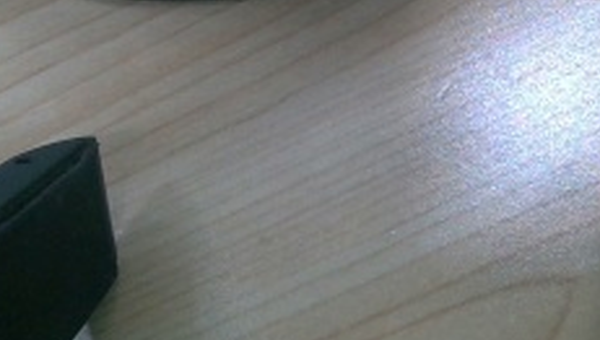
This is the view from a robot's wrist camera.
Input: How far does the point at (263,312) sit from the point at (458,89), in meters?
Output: Estimated: 0.055 m.
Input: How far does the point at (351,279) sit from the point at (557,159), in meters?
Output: Estimated: 0.043 m.
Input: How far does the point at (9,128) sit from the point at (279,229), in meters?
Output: Estimated: 0.055 m.
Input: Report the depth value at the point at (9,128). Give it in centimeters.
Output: It's about 11.0 cm away.
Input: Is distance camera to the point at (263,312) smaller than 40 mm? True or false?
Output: False.
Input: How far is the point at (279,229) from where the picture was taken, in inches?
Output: Roughly 3.9 in.
